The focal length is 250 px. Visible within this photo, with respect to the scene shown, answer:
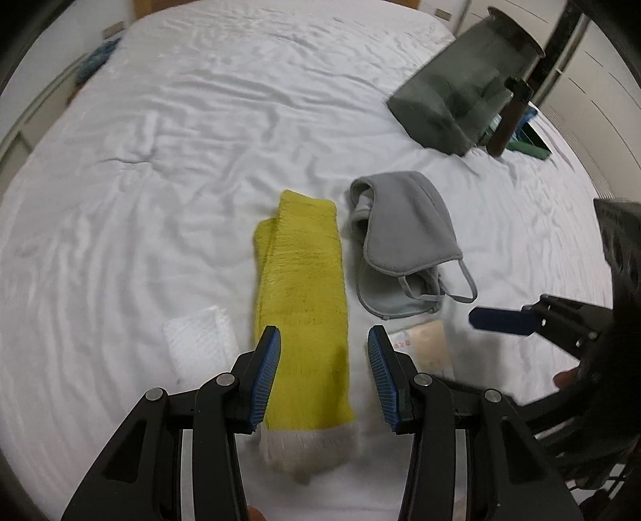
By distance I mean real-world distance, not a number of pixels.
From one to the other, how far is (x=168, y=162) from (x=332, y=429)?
281 mm

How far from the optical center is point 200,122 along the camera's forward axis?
235 millimetres

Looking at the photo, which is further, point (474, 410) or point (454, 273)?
point (454, 273)

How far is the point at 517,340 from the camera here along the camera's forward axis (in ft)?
0.60

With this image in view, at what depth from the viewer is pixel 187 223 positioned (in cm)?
18.4

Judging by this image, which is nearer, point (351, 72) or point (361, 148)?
point (361, 148)

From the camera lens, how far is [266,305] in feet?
0.49

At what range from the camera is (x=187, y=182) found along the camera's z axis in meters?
0.20

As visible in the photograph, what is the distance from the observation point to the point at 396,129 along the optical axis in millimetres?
269

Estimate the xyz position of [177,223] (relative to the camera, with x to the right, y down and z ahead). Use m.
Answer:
(-0.124, -0.040, 0.183)

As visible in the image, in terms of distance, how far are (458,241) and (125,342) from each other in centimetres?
30.0

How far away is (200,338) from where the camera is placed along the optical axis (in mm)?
152

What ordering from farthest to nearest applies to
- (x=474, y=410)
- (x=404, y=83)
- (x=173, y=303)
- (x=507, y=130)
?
(x=404, y=83) → (x=507, y=130) → (x=173, y=303) → (x=474, y=410)

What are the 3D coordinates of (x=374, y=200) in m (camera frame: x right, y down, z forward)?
(0.040, -0.054, 0.185)

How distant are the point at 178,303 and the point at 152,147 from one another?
7.83 inches

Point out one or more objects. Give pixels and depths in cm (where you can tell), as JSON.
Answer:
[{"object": "small white mesh cloth", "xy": [199, 343]}, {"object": "white bed sheet", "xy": [168, 132], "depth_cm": 22.3}, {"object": "long yellow towel", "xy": [303, 305], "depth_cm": 15.2}, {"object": "brown rod", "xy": [507, 116], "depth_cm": 18.3}, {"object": "green tray", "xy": [529, 146]}, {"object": "dark smoky jar", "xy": [461, 92], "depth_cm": 20.5}]

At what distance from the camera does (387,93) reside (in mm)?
308

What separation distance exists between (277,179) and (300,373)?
0.542ft
